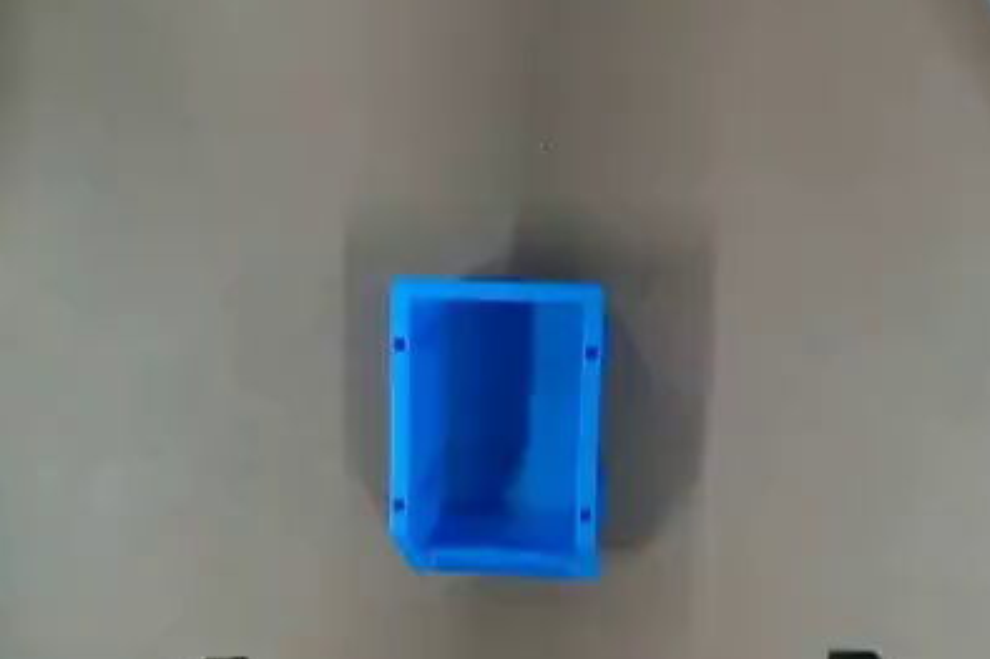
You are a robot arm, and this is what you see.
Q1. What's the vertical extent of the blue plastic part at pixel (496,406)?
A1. It's 7.6 centimetres tall.

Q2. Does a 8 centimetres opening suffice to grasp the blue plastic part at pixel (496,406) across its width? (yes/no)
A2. no

